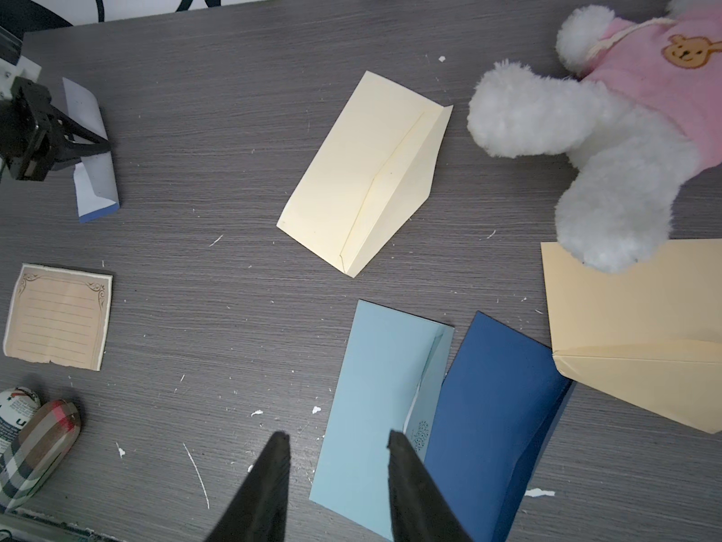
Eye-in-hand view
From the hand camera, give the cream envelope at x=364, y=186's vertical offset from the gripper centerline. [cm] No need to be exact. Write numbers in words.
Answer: one centimetre up
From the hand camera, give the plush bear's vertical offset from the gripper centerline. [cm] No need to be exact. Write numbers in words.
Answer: ten centimetres up
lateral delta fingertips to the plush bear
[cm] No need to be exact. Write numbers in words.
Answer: twenty-six centimetres to the right
